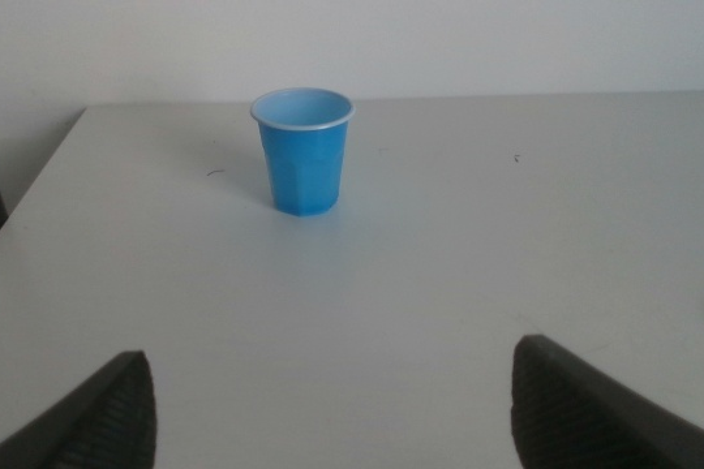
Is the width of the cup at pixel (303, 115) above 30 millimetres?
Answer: yes
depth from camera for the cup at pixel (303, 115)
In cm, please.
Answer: 44.7 centimetres
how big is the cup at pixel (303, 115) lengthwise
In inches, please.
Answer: 3.7 inches
